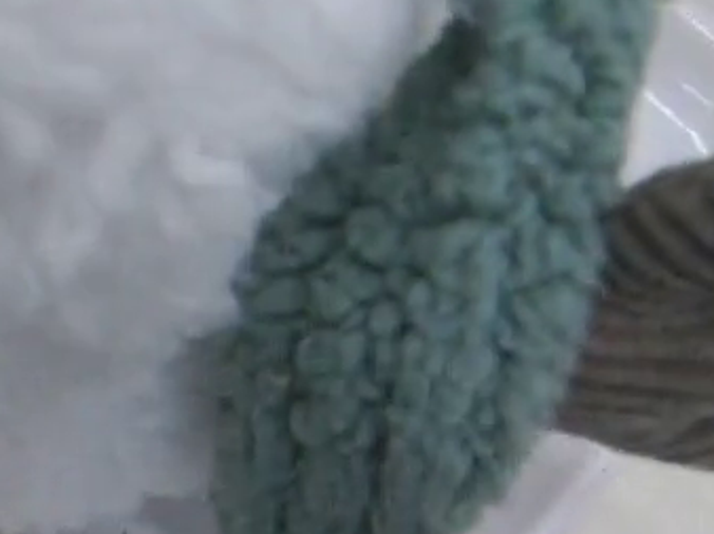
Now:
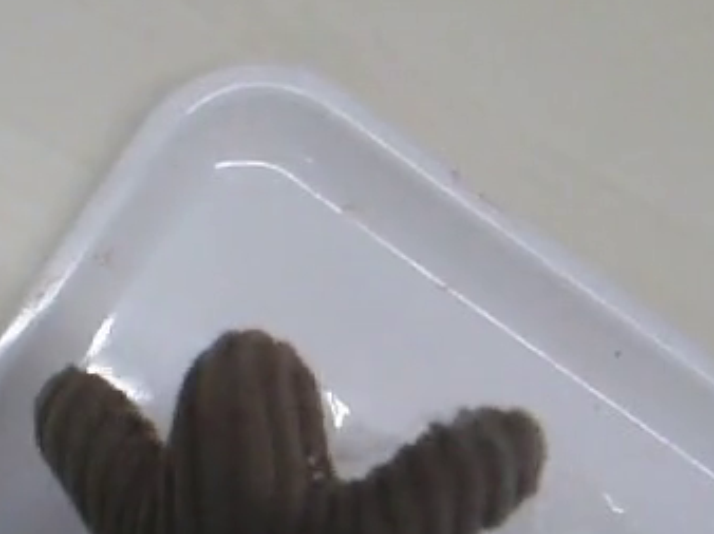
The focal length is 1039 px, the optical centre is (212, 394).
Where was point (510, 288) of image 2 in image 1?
out of view
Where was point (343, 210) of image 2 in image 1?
out of view
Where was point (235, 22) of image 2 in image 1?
out of view
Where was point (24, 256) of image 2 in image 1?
out of view
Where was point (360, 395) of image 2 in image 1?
out of view
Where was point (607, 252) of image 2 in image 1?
out of view
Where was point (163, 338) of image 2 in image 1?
out of view
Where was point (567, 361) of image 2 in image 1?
out of view
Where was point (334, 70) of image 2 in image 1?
out of view
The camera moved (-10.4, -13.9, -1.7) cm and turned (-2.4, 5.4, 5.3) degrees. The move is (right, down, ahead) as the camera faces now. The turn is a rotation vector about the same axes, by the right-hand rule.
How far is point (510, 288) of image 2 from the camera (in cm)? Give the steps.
Match in image 1: out of view, so can't triangulate
Depth by eye ≈ 23.7 cm
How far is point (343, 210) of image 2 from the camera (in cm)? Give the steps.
Match in image 1: out of view, so can't triangulate
Depth by eye ≈ 23.1 cm
